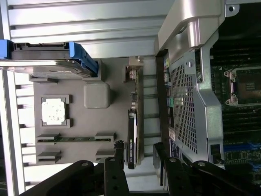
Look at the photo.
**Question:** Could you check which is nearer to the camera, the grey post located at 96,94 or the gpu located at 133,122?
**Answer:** grey post

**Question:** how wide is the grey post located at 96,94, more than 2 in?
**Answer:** no

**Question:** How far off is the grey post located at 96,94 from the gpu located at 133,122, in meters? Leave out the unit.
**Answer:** 0.088

